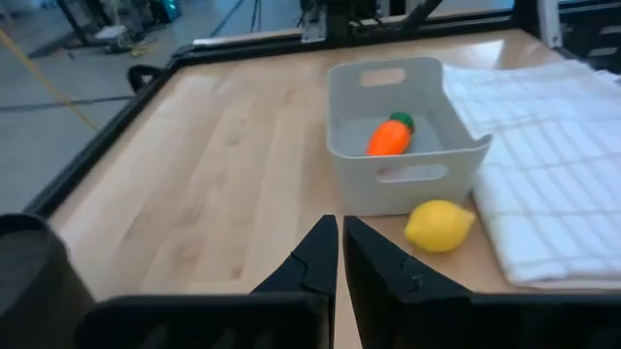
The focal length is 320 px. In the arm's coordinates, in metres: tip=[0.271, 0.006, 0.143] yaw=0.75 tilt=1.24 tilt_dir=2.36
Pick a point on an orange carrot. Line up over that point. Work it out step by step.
Orange carrot: at (388, 137)
Where the gripper would land: below the picture
Offset right in the picture ≈ 0.060 m
Offset up in the picture ≈ 0.221 m
Picture right, in the arm's axes = (cos(yaw), sin(yaw)) = (cos(0.75), sin(0.75)) = (0.732, 0.682)
Picture up, in the arm's axes = (-sin(yaw), cos(yaw)) = (-0.682, 0.732)
Move = offset right · picture right + offset up · picture up = 0.060 · (0.732, 0.682) + 0.221 · (-0.682, 0.732) = (-0.107, 0.203) m
Target = tip + move = (0.271, 0.006) + (-0.107, 0.203) = (0.164, 0.209) m
Length of the move = √((-0.107)² + 0.203²) = 0.229 m
Lined up already (within 0.02 m)? 0.229 ≥ 0.02, so no
